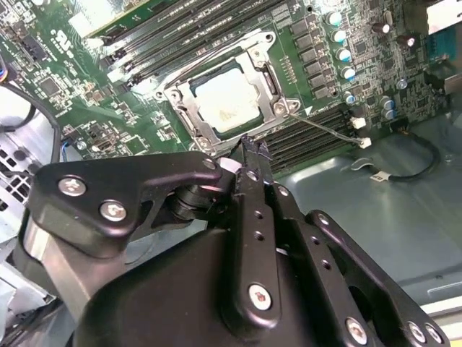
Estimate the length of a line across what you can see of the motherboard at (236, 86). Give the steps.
True size ~ 32.5 cm
Opposite edges: (19, 86), (431, 86)
Size in the image = 431 - 19 = 412 px
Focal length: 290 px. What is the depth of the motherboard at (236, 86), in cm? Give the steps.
Distance from the camera = focal length * true size / size in the image = 290 * 32.5 / 412 = 22.9 cm
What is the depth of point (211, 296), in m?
0.065
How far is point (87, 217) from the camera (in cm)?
6.5
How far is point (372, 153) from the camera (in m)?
0.244
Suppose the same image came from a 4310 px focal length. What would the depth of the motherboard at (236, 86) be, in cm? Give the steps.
Distance from the camera = focal length * true size / size in the image = 4310 * 32.5 / 412 = 340.0 cm
